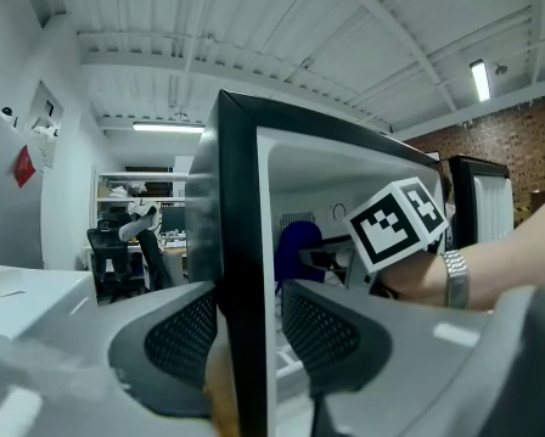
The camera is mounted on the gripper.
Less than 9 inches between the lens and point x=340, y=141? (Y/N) Y
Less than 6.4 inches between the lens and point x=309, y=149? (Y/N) Y
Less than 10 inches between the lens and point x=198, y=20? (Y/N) N
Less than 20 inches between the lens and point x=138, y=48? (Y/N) N
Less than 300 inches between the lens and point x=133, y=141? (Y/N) Y
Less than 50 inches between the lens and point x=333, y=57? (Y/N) N
